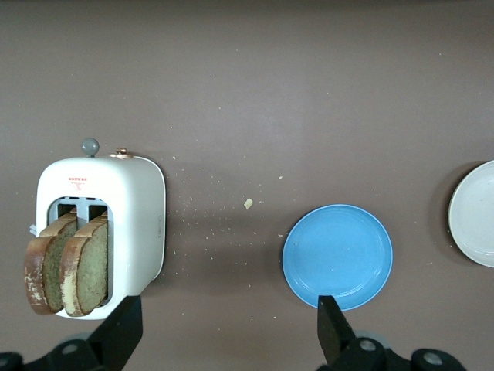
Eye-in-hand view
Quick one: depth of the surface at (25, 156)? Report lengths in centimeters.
54.0 centimetres.
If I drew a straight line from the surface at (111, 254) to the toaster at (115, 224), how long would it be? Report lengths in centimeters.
4.3 centimetres.
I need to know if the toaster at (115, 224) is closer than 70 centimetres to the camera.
Yes.
